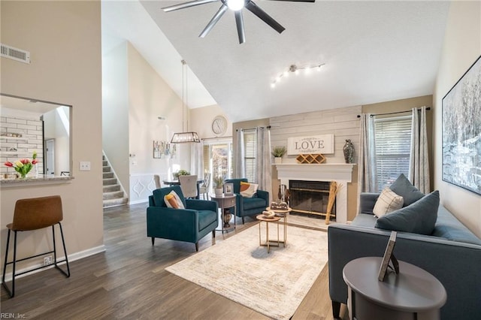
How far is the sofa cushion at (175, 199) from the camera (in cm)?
330.1
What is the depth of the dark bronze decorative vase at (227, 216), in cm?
426.2
